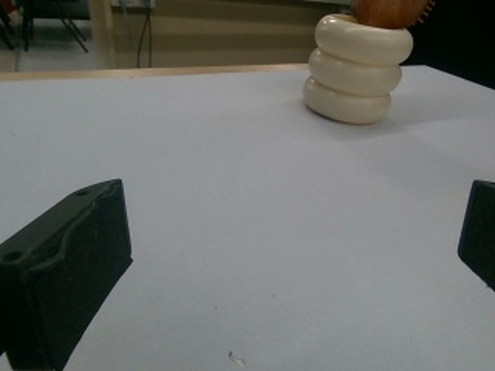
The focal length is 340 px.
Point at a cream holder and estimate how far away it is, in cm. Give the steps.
Position in the image: (359, 54)
Edges: (343, 121), (367, 27)
Size in pixels = √((367 − 343)² + (121 − 27)²) = 97 px
Real size ≈ 9.6 cm
Depth = focal length × real size / size in pixels = 340 × 9.6 / 97 = 33.6 cm
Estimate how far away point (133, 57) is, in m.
1.492
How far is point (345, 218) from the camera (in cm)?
23.3
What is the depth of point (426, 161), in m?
0.325
